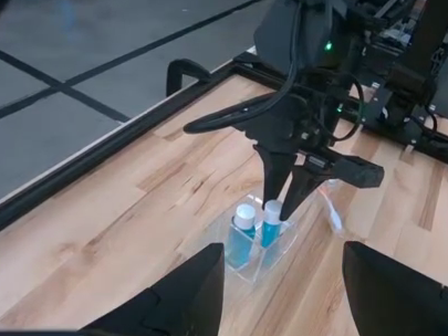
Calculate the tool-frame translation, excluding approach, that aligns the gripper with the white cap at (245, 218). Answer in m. left 0.023 meters and down 0.106 meters
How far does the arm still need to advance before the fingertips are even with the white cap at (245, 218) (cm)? 26.5 centimeters
